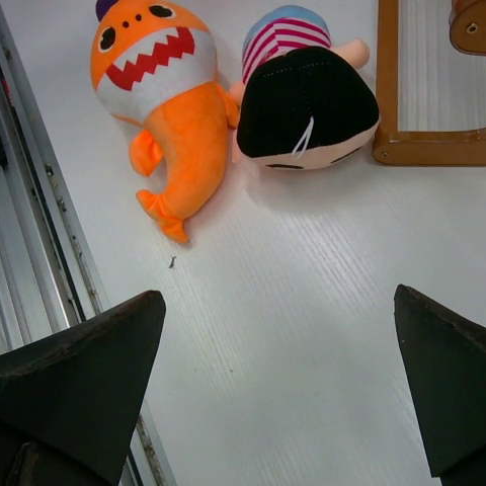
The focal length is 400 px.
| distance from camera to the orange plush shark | 34.0 cm. |
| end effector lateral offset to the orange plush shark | Left: 11.2 cm. |
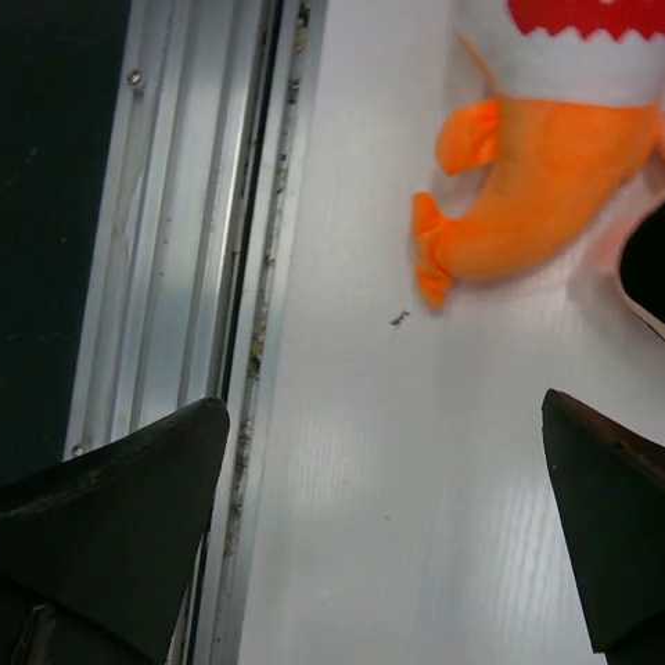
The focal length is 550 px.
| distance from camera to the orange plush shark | 23.7 cm. |
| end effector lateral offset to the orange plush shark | Right: 8.4 cm. |
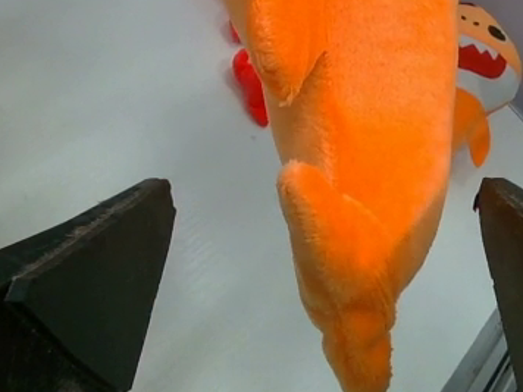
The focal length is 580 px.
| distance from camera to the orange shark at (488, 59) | 50.2 cm. |
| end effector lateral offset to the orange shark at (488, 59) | Right: 12.9 cm. |
